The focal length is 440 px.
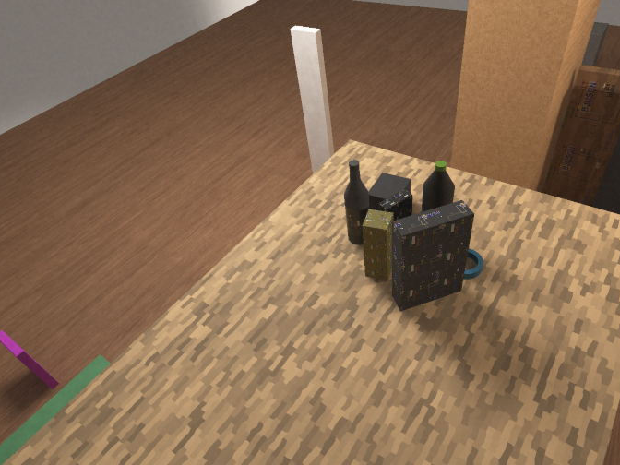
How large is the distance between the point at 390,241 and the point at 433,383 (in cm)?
39.5

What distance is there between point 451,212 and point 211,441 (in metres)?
0.80

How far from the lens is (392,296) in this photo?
1.28 m

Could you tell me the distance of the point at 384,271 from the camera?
1304 mm

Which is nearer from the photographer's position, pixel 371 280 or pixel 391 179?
pixel 371 280

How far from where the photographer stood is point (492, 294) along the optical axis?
4.081 feet

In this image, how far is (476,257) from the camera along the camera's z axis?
4.330 ft

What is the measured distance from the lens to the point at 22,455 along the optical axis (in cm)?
109.4

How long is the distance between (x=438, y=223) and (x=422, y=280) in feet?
0.65

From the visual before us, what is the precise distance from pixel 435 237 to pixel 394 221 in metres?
0.11

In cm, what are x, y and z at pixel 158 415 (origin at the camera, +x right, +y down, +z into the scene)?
(-38.0, 46.1, 112.0)

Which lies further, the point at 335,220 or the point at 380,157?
the point at 380,157

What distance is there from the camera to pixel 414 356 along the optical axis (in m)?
1.14

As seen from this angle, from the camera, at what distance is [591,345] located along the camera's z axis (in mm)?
1097

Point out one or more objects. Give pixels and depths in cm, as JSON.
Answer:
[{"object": "bottle", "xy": [355, 204], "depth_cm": 133.0}, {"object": "box", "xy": [377, 244], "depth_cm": 123.1}]

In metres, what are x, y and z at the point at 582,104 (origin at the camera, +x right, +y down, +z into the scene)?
(1.397, -0.653, 2.240)

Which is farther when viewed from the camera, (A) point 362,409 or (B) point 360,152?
(B) point 360,152

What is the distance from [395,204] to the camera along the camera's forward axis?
4.251 ft
